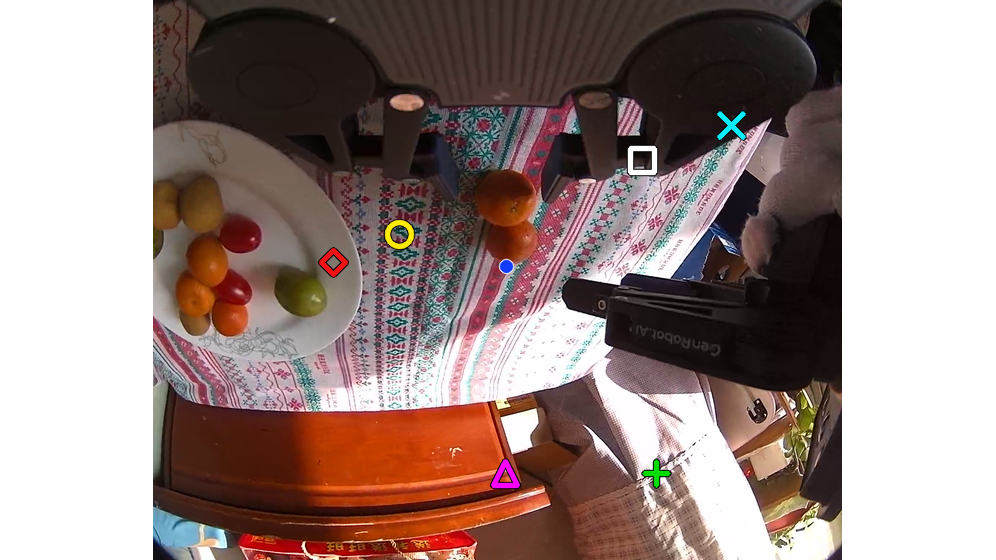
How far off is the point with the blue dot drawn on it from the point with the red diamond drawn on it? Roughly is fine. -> Looks like 5 inches.
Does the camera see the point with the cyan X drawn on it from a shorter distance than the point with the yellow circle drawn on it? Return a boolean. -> true
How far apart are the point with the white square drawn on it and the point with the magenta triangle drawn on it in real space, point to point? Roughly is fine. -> 15 inches or so.
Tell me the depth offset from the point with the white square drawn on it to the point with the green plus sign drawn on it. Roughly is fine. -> Around 13 inches deeper.
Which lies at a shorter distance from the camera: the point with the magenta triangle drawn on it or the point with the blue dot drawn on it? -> The point with the blue dot drawn on it sits closer.
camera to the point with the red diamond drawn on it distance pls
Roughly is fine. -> About 7 inches.
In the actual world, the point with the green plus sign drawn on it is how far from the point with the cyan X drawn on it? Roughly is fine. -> I'd say 22 inches.
